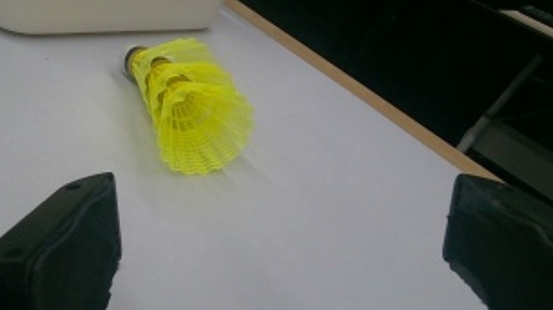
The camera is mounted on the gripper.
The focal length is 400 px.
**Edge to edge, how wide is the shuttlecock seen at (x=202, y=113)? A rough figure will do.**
6cm

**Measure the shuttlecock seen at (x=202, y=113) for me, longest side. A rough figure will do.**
10cm

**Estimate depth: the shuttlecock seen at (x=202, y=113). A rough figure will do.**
26cm

